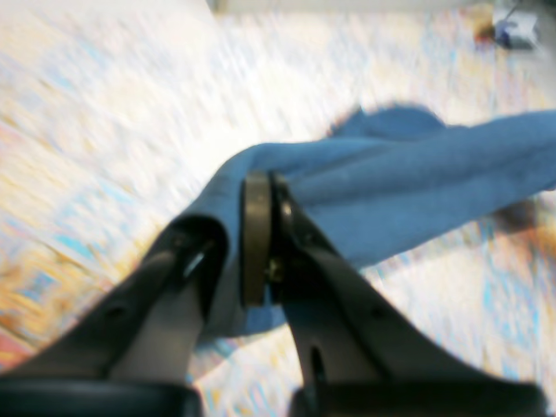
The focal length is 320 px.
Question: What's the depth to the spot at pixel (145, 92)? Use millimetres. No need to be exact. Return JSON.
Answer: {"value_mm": 467}

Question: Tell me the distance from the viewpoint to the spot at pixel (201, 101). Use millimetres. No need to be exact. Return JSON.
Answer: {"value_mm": 486}

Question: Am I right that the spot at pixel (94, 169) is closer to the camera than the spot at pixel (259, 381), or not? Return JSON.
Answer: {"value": false}

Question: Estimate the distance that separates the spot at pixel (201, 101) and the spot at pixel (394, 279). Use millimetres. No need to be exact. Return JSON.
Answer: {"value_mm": 382}

